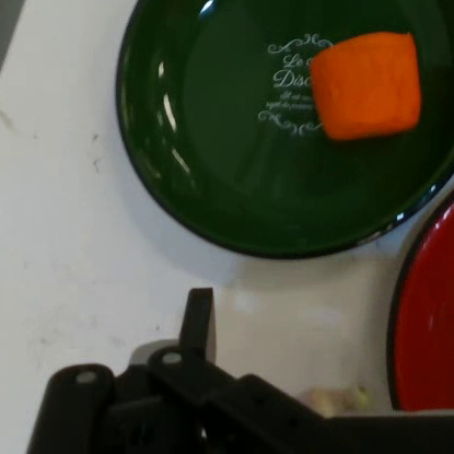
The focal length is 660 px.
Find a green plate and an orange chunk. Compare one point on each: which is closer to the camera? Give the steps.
Green plate: at (230, 150), depth ≈ 42.8 cm
Orange chunk: at (365, 86), depth ≈ 35.0 cm
Comparison: 35.0 < 42.8
Closer: orange chunk
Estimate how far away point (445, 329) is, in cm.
36.1
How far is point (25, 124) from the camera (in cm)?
47.5
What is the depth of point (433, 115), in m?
0.390
